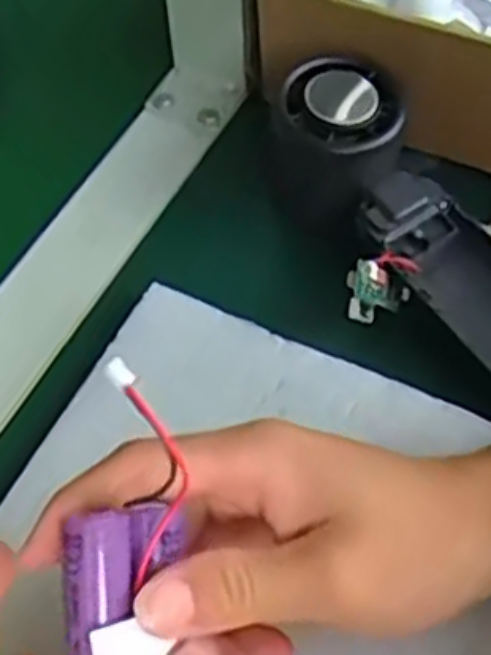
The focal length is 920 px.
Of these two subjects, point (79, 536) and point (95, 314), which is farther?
point (95, 314)

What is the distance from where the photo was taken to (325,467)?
0.847 feet

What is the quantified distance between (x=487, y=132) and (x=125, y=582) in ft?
0.83

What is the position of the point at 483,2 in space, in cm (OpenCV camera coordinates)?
(10.1, -13.7, 38.5)

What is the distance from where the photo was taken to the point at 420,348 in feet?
1.18

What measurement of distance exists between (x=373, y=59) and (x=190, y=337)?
14.4 cm

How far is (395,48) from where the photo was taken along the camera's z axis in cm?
38.2

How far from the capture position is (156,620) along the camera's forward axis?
24.2 cm

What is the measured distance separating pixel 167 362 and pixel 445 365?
0.11 metres

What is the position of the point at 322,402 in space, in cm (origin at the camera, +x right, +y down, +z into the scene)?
(3.0, 2.9, 35.4)

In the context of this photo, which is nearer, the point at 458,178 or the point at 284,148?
the point at 284,148

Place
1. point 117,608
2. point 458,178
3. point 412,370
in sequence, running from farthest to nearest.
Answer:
point 458,178 > point 412,370 > point 117,608

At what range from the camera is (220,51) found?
1.438 feet

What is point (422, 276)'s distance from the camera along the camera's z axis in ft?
1.19

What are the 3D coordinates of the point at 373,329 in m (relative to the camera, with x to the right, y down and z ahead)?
(0.052, 0.001, 0.372)

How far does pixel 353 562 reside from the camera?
24.9 cm

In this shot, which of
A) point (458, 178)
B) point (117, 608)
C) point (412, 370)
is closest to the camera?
point (117, 608)

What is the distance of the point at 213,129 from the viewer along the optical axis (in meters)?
0.44

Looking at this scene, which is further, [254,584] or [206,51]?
[206,51]

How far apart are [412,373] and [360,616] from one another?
0.12 meters

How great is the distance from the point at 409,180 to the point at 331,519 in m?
0.17

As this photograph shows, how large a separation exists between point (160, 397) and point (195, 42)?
18.3 cm

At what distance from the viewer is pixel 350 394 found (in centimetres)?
35.3
